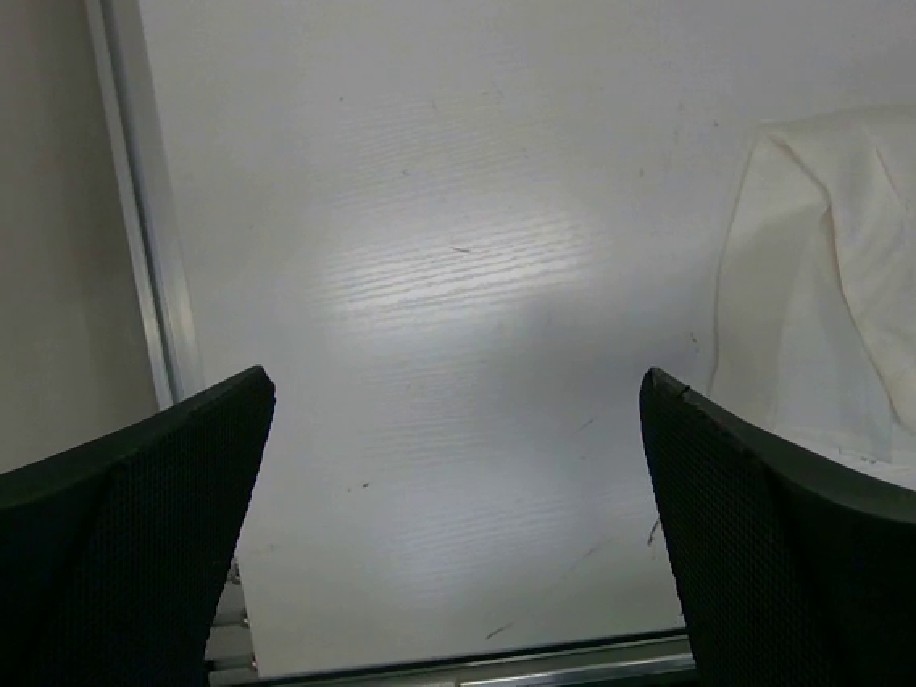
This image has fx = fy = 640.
[INFO] jaw tips to the fabric at pixel (855, 299) forward along the gripper's axis: 15 centimetres
[INFO] the fabric at pixel (855, 299) L/R of the jaws: Right
